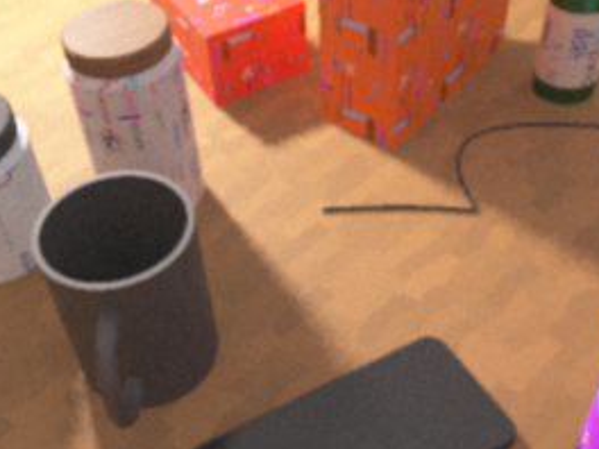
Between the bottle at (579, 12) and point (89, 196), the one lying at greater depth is the bottle at (579, 12).
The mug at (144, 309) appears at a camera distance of 0.38 m.
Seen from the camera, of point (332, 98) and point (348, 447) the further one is point (332, 98).
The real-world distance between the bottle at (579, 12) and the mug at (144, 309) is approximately 0.35 m.
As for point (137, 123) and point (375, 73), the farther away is point (375, 73).
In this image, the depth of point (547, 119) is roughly 0.58 m.
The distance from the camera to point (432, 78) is 0.57 m.
